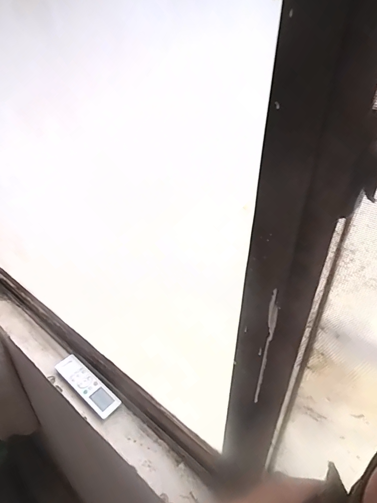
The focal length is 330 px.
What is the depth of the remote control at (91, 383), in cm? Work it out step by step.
Edges: (61, 360), (112, 413)
Actual size parallel to the image plane ≈ 16.3 cm
Apparent size = √((112 − 61)² + (413 − 360)²) = 74 px
Distance from the camera = focal length × actual size ÷ apparent size = 330 × 16.3 ÷ 74 = 72.7 cm
